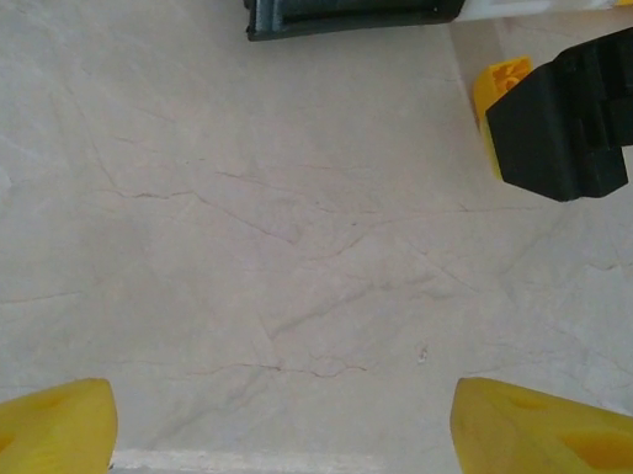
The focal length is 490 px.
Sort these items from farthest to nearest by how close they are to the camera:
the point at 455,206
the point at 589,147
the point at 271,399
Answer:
the point at 455,206
the point at 271,399
the point at 589,147

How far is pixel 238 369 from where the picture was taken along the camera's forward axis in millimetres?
250

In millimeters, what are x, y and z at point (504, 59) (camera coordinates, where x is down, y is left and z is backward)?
(-115, -121, -316)

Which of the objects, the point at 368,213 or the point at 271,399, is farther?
the point at 368,213

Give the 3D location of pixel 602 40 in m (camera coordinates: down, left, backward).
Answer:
(-0.077, -0.111, -0.192)

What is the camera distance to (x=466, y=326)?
0.997 ft

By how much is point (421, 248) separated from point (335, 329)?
7.1 cm

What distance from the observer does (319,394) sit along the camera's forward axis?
0.267 meters

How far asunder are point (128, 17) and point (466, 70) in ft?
0.660

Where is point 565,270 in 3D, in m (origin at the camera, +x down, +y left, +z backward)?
(0.022, -0.166, -0.335)

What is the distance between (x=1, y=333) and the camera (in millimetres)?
208

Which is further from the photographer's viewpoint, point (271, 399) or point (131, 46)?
point (271, 399)

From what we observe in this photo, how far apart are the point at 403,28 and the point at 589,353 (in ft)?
0.815

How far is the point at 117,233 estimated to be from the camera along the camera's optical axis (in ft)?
0.745

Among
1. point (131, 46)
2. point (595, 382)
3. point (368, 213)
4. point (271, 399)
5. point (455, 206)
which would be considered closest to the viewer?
point (131, 46)

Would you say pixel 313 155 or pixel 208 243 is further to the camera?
pixel 313 155

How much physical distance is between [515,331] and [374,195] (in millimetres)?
131

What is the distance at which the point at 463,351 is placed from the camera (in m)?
0.303

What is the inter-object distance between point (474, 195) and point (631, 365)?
0.576 feet

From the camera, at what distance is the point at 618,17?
0.356m

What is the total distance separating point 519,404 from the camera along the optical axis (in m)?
0.080

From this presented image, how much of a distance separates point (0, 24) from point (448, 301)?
278 millimetres

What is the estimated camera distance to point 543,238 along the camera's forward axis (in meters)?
0.327
